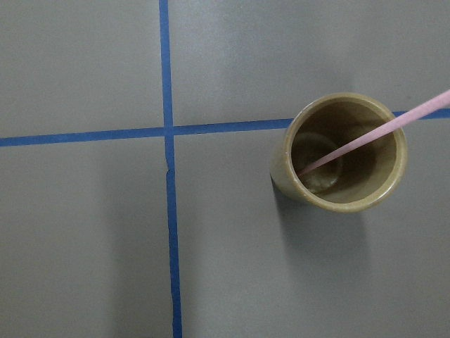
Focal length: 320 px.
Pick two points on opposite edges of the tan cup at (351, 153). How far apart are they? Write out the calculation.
True span ≈ 8.4 cm
Opposite edges: (284, 133), (404, 170)
Span in the image = √((404 - 284)² + (170 - 133)²) = 126 px
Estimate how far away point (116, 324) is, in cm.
35.4
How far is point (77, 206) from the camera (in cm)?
36.2
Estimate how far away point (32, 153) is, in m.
0.368
